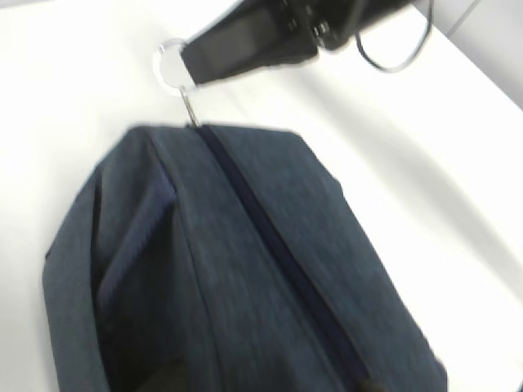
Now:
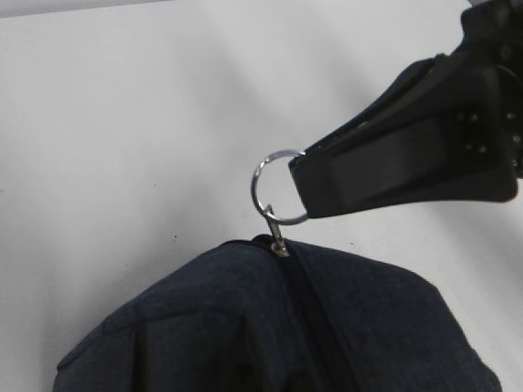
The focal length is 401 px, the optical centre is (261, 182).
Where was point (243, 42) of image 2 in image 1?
[182, 19]
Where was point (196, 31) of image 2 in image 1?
[139, 13]
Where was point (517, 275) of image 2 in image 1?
[427, 185]
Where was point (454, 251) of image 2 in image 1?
[372, 170]
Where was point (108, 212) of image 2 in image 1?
[74, 156]
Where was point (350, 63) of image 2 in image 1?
hidden
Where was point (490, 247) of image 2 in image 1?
[404, 166]
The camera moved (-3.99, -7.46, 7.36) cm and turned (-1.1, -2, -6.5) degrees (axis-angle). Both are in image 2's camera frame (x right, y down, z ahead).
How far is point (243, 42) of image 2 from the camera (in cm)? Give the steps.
In image 1: (182, 19)
Lens distortion: small
Corrected for the turn = (182, 19) rotated by (1.1, 2, 6.5) degrees = (215, 4)
Shift in y = 4 − 42 = -38 px
Pixels from centre = 4 − 182 = -178 px
Depth = (focal length × move down − pixels from centre × move ahead) / shift = (401 × (-7.46) − (-178) × 7.36) / (-38) = (-2991.46 − (-1310.08)) / (-38) = -1681.38 / (-38) = 44.2 cm
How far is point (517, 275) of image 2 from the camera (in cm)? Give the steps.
In image 1: (427, 185)
Lens distortion: small
Corrected for the turn = (427, 185) rotated by (1.1, 2, 6.5) degrees = (443, 197)
Shift in y = 197 − 275 = -78 px
Pixels from centre = 197 − 182 = 15 px
Depth = (focal length × move down − pixels from centre × move ahead) / shift = (401 × (-7.46) − 15 × 7.36) / (-78) = (-2991.46 − 110.4) / (-78) = -3101.86 / (-78) = 39.8 cm
